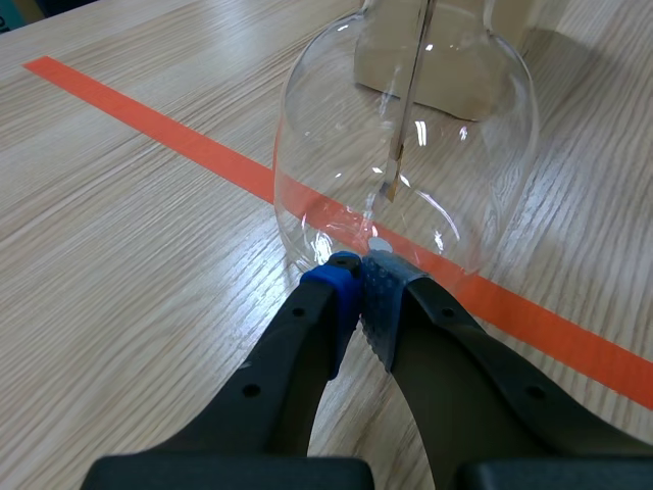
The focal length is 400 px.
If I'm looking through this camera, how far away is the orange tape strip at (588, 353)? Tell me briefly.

15.7 cm or so.

